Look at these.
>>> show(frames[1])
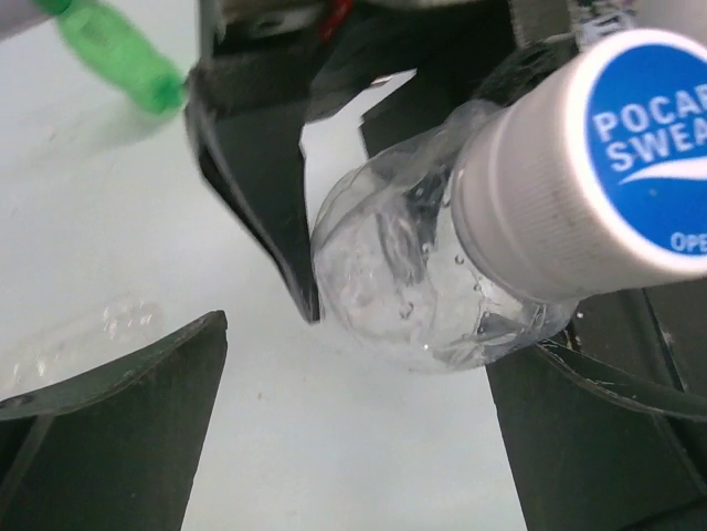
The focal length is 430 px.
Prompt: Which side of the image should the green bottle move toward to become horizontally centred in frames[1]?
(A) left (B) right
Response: (B)

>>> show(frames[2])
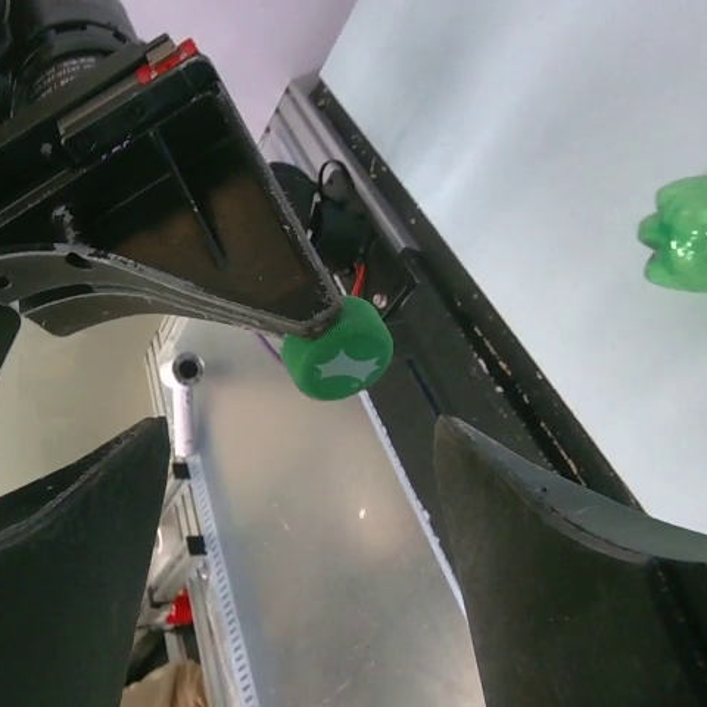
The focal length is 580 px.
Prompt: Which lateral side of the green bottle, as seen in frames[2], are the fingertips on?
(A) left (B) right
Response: (A)

